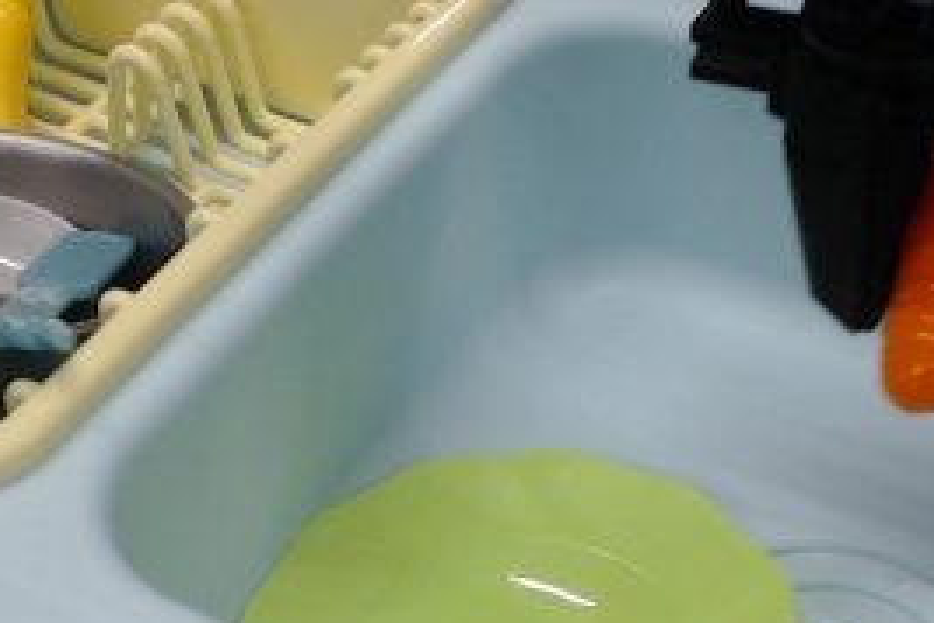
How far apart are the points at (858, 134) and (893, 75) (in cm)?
1.1
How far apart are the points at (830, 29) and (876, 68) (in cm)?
0.9
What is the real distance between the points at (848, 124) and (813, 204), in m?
0.017
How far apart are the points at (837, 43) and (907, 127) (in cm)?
2.7
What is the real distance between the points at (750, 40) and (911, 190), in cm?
4.2
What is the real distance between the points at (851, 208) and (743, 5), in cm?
3.7
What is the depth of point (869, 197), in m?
0.338
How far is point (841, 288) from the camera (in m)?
0.351
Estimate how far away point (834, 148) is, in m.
0.333
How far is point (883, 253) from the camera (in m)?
0.354
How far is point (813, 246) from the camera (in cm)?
34.8
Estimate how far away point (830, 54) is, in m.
0.325
